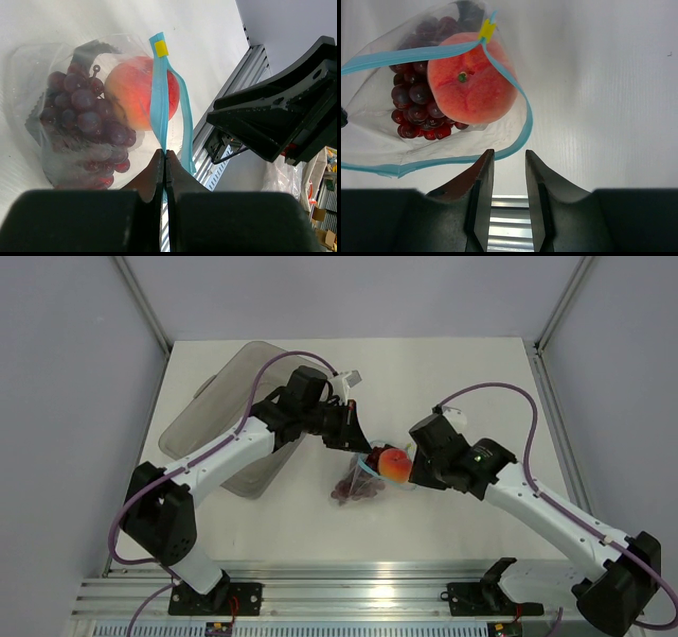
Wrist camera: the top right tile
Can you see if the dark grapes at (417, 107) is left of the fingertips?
yes
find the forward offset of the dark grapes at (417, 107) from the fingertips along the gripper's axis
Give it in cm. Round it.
About 7 centimetres along the axis.
